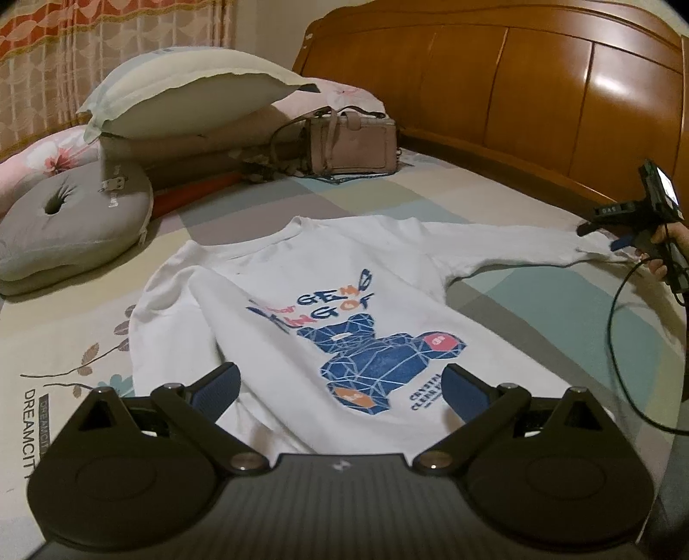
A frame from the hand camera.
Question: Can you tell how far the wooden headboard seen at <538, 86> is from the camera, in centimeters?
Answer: Its depth is about 56.6 cm.

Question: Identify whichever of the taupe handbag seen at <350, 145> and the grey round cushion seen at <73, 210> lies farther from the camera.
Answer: The more distant is the taupe handbag.

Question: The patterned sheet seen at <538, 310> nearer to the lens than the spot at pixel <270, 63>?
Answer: Yes.

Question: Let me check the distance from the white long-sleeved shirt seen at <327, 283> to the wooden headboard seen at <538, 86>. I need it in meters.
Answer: It comes to 0.743 m.

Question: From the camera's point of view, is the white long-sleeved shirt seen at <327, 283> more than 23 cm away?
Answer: Yes.

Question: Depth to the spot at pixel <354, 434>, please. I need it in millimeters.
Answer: About 144 mm.

